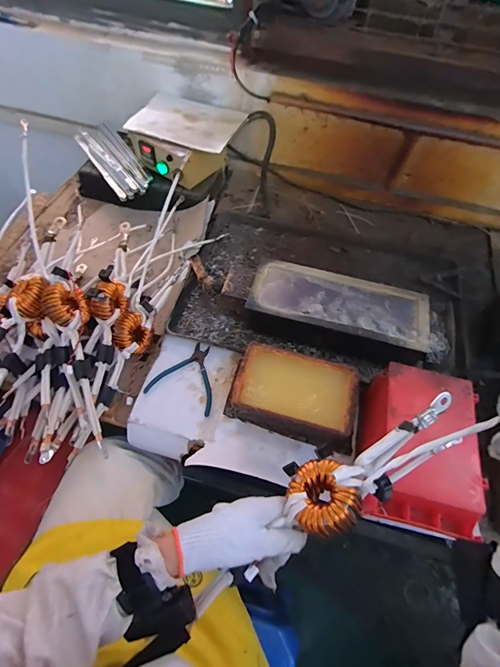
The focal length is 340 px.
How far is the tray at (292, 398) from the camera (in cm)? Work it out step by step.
Edge pixels: (231, 385), (356, 418)
True span parallel to the image plane ≈ 23.2 cm
Span in the image = √((356 − 231)² + (418 − 385)²) = 129 px
Distance from the camera = focal length × true span ÷ span in the image = 340 × 23.2 ÷ 129 = 61.1 cm
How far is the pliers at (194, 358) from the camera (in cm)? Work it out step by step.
Edge pixels: (207, 347), (207, 417)
True span parallel to the image plane ≈ 13.5 cm
Span in the image = 417 − 347 = 70 px
Distance from the camera = focal length × true span ÷ span in the image = 340 × 13.5 ÷ 70 = 65.6 cm
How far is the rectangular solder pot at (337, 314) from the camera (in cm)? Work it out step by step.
Edge pixels: (250, 288), (429, 333)
True span parallel to the image plane ≈ 37.8 cm
Span in the image = √((429 − 250)² + (333 − 288)²) = 185 px
Distance from the camera = focal length × true span ÷ span in the image = 340 × 37.8 ÷ 185 = 69.5 cm
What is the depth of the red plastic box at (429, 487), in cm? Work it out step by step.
Edge pixels: (419, 368), (419, 528)
True span parallel to the image plane ≈ 24.3 cm
Span in the image = 528 − 368 = 160 px
Distance from the camera = focal length × true span ÷ span in the image = 340 × 24.3 ÷ 160 = 51.6 cm
